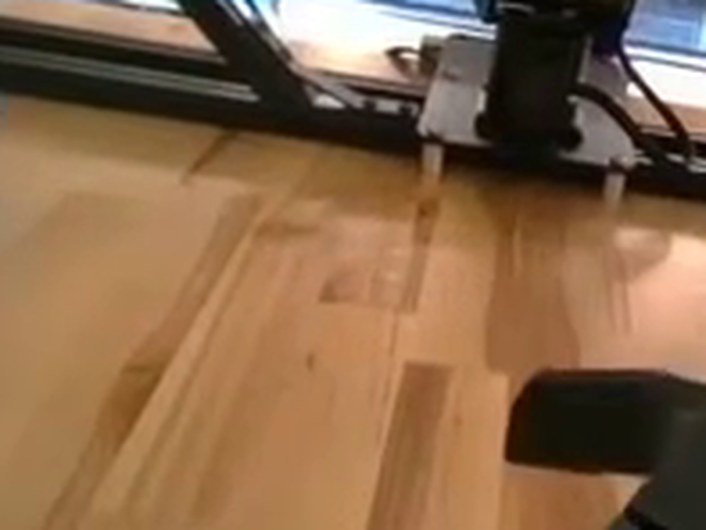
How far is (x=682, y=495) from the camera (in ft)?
0.24

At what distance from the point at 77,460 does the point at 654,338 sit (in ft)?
0.82

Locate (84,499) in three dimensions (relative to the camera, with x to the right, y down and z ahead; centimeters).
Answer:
(-8.2, 7.5, 41.7)

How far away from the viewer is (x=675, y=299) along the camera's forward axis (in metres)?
0.57

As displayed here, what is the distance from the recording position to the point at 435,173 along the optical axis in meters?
0.67

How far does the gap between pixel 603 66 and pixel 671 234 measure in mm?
136

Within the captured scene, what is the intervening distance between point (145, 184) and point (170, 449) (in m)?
0.22

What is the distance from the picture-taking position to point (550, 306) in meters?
0.55

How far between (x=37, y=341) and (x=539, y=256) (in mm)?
236

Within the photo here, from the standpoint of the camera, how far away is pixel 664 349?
1.728ft

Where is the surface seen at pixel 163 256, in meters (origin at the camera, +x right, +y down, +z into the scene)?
(-0.080, -0.005, 0.567)

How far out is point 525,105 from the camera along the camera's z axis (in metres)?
0.68

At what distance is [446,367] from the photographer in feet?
1.65

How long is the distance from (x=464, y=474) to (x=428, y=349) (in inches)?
3.46

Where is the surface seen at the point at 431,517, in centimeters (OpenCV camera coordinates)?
(2.9, 8.8, 41.5)

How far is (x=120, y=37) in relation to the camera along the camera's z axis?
76.7 centimetres

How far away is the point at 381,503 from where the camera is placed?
420 millimetres
